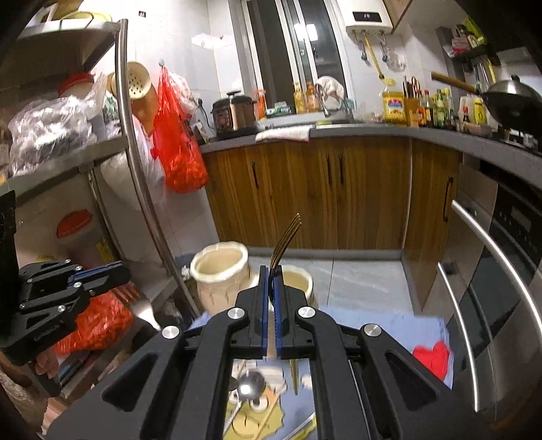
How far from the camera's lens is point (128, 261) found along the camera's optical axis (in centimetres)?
68.9

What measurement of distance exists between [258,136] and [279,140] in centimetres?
11.0

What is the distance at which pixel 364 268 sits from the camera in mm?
1129

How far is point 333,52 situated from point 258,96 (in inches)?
30.23

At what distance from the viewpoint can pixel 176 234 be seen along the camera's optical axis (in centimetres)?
105.1

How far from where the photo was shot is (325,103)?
1.142 metres

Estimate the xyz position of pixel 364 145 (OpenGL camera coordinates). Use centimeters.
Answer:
(46.4, 37.3, -88.7)

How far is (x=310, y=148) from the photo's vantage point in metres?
0.981

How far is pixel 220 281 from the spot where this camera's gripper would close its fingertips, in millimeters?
132

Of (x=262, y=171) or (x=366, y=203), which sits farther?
(x=262, y=171)

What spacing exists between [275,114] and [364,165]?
2.949 ft

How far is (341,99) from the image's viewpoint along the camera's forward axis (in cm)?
114.6

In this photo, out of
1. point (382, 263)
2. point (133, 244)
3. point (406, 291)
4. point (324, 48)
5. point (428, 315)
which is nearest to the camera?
point (428, 315)

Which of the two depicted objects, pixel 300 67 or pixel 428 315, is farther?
pixel 300 67

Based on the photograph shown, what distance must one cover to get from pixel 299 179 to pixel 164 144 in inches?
27.28

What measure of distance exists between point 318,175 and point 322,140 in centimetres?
18.4

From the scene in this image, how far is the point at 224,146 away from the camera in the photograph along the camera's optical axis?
1.103 m

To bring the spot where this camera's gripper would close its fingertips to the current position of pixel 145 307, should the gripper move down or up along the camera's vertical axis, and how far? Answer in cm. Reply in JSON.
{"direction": "down", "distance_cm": 3.4}

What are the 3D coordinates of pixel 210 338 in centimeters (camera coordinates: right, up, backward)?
(-2.1, -4.2, -6.4)

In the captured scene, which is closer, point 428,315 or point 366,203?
point 428,315

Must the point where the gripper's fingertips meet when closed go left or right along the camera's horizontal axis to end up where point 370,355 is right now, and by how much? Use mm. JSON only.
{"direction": "right", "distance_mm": 33}

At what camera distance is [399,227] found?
1.005 meters

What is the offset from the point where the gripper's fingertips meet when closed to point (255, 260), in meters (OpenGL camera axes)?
(-0.089, -0.221, -1.267)

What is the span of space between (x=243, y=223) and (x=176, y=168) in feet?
1.869

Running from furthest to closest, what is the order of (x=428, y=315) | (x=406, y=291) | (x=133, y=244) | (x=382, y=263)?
(x=382, y=263), (x=406, y=291), (x=133, y=244), (x=428, y=315)

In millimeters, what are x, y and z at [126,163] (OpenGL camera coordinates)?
(-428, 176, -503)

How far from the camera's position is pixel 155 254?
2.942 ft
